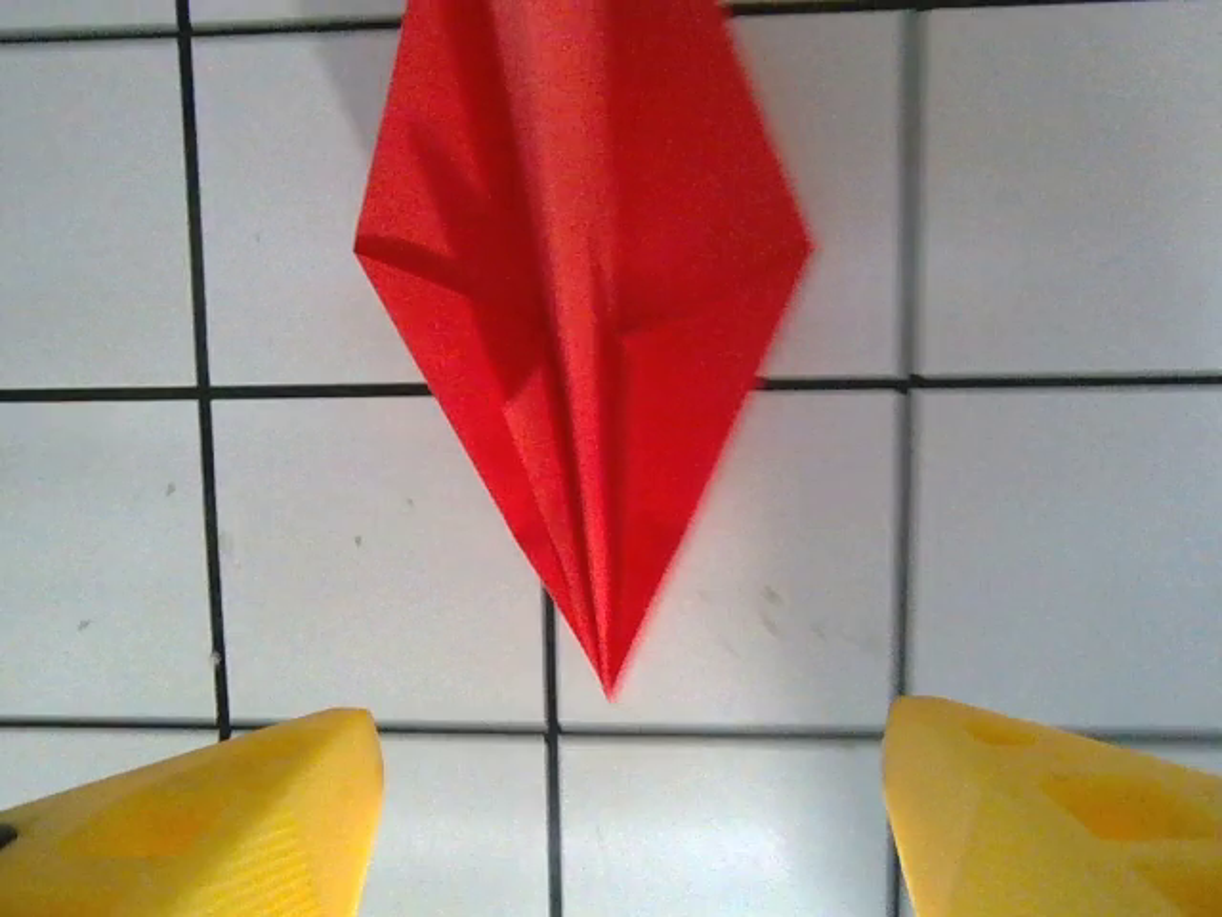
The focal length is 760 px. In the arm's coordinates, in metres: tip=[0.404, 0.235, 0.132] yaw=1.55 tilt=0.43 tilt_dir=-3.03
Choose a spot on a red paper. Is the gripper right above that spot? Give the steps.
Red paper: at (581, 287)
Going straight down, the gripper lands at: (649, 577)
Error right in the picture ≈ -0.016 m
Error up in the picture ≈ 0.077 m
Picture right, in the arm's axes = (cos(yaw), sin(yaw)) = (cos(1.55), sin(1.55)) = (0.021, 1.000)
Picture up, in the arm's axes = (-sin(yaw), cos(yaw)) = (-1.000, 0.021)
Move = error right × picture right + error up × picture up = -0.016 × (0.021, 1.000) + 0.077 × (-1.000, 0.021) = (-0.077, -0.014) m
Target = tip + move = (0.404, 0.235) + (-0.077, -0.014) = (0.327, 0.221) m
Distance to move = √((-0.077)² + (-0.014)²) = 0.078 m
Lined up (within 0.02 m)? 0.078 ≥ 0.02, so no
